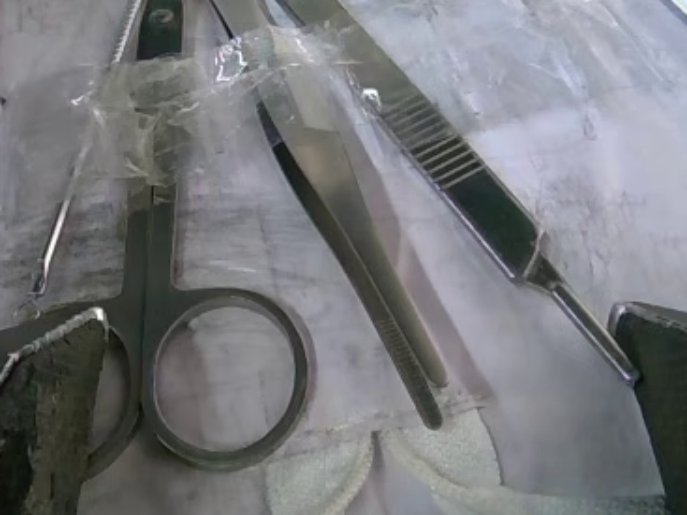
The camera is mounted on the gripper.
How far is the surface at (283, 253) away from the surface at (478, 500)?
Roughly 4.5 centimetres.
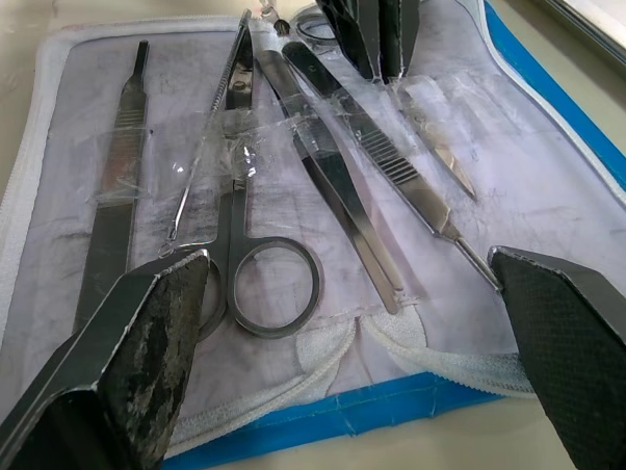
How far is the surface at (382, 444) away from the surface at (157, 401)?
Roughly 4.2 centimetres.
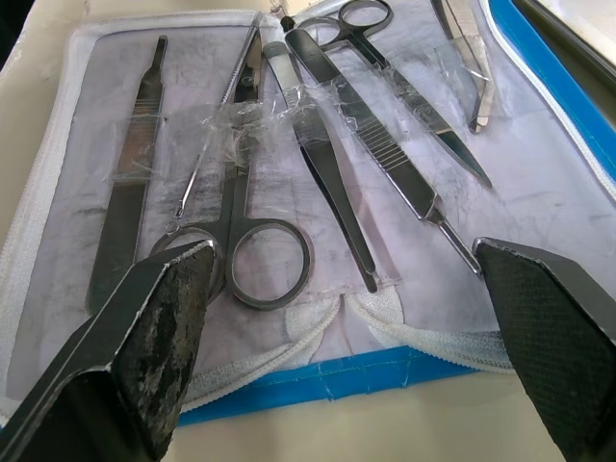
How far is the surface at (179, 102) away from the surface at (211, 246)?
Roughly 6.7 centimetres.
